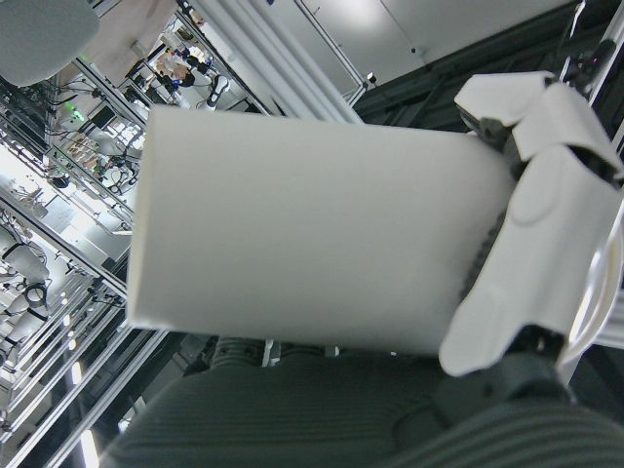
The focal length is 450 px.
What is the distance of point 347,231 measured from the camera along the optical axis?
0.115 m

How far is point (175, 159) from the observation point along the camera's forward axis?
11.5 centimetres

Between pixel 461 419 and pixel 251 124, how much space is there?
0.089 m

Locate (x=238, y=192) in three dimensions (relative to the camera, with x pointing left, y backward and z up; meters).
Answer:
(0.019, -0.113, 0.011)

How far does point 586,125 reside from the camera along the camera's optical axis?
101 millimetres

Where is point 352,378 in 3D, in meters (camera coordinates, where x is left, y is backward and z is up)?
(-0.010, -0.119, -0.037)

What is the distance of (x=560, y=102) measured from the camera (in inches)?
4.18

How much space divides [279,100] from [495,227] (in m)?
0.450

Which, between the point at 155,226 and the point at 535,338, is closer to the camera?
the point at 535,338

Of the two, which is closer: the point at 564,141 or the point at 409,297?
the point at 564,141

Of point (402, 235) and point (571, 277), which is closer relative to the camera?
point (571, 277)

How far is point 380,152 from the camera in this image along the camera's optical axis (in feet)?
0.393

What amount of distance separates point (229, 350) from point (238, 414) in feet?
0.128

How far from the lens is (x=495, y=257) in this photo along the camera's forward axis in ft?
0.335

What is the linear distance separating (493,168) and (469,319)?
0.045 metres

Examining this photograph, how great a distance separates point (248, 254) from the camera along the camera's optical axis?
115mm

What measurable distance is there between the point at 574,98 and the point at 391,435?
0.089m

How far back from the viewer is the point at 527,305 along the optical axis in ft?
0.298

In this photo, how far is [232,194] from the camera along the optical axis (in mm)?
113

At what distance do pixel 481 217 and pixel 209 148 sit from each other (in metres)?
0.073

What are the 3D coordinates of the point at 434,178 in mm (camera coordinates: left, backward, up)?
(-32, -118, 15)
